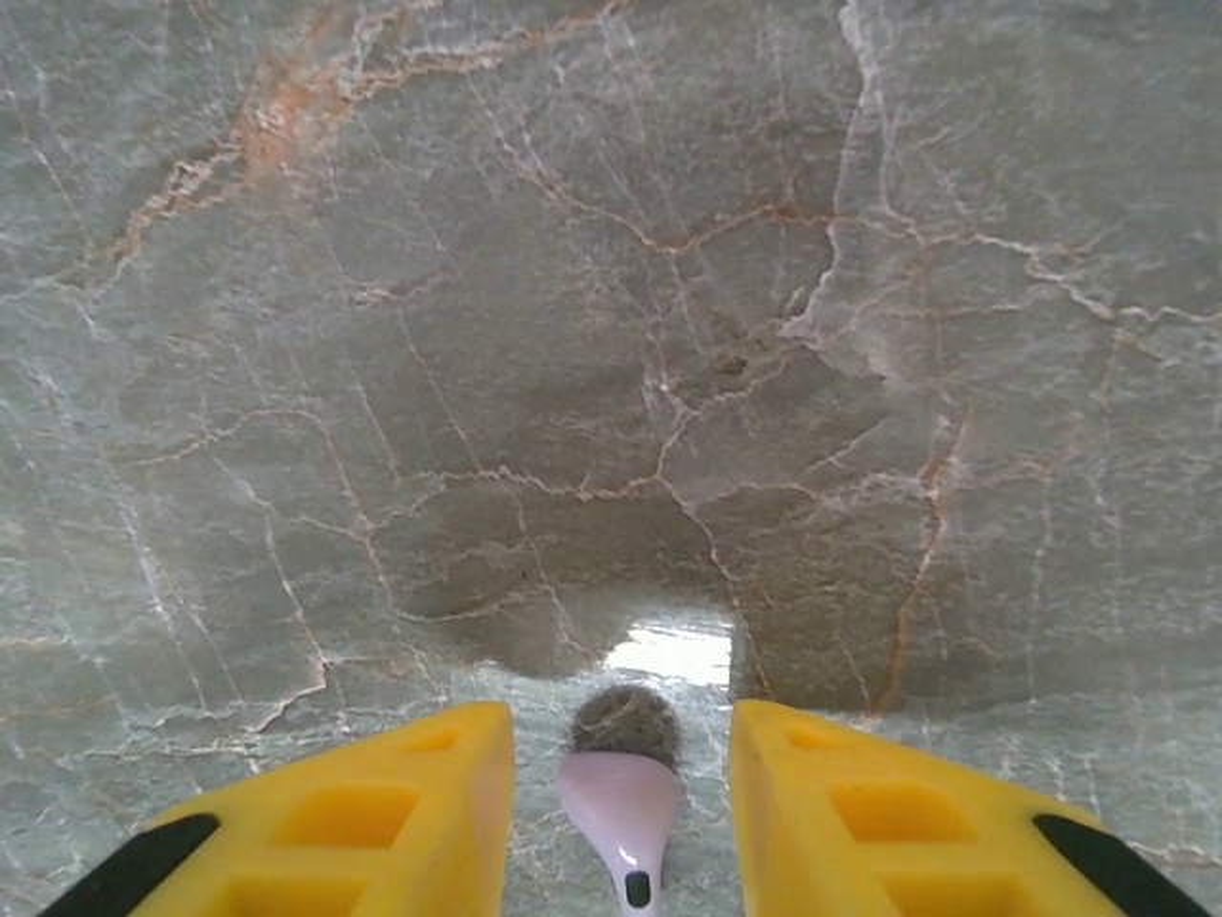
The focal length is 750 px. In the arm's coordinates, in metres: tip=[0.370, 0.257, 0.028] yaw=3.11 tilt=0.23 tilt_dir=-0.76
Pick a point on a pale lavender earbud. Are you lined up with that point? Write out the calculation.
Pale lavender earbud: pixel (621, 797)
Spot straight below the gripper: (632, 691)
Error right in the picture ≈ -0.001 m
Error up in the picture ≈ -0.013 m
Picture right, in the arm's axes = (cos(yaw), sin(yaw)) = (cos(3.11), sin(3.11)) = (-1.000, 0.032)
Picture up, in the arm's axes = (-sin(yaw), cos(yaw)) = (-0.032, -1.000)
Move = error right · picture right + error up · picture up = -0.001 · (-1.000, 0.032) + (-0.013) · (-0.032, -1.000) = (0.001, 0.013) m
Target = tip + move = (0.370, 0.257) + (0.001, 0.013) = (0.371, 0.270) m
Length of the move = √(0.001² + 0.013²) = 0.013 m
Lined up (within 0.02 m)? 0.013 < 0.02, so yes
